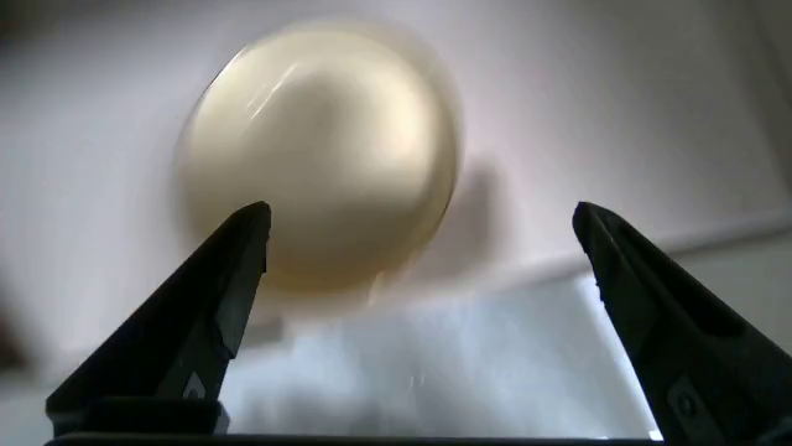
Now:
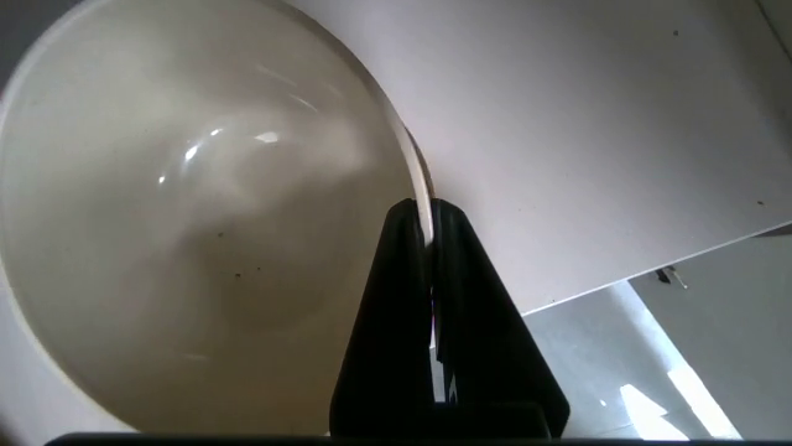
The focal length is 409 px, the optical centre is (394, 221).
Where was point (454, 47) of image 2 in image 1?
[494, 35]
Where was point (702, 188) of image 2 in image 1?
[696, 185]
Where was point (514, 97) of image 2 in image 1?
[540, 84]
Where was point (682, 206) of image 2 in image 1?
[677, 197]
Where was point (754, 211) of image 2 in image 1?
[740, 210]
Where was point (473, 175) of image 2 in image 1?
[493, 145]
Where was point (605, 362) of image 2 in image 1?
[583, 396]
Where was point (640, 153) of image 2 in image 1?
[645, 147]
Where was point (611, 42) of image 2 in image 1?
[633, 51]
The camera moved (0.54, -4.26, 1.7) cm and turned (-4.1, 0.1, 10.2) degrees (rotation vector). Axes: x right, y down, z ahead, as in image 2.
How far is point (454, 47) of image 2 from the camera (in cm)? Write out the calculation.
Match in image 1: (494, 35)
Lens distortion: small
With the camera's turn undone = (494, 35) rotated by (4.1, -0.1, -10.2) degrees = (459, -17)
Parallax in y = -17 - 47 = -64 px
Pixels from centre = -17 - 221 = -238 px
Depth = (focal length * move down - pixels from centre * move ahead) / parallax = (409 * (-4.26) - (-238) * 1.7) / (-64) = (-1742.34 - (-404.6)) / (-64) = -1337.74 / (-64) = 20.9 cm
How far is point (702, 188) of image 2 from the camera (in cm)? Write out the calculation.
Match in image 1: (696, 185)
Lens distortion: small
With the camera's turn undone = (696, 185) rotated by (4.1, -0.1, -10.2) degrees = (685, 102)
Parallax in y = 102 - 188 = -86 px
Pixels from centre = 102 - 221 = -119 px
Depth = (focal length * move down - pixels from centre * move ahead) / parallax = (409 * (-4.26) - (-119) * 1.7) / (-86) = (-1742.34 - (-202.3)) / (-86) = -1540.04 / (-86) = 17.9 cm
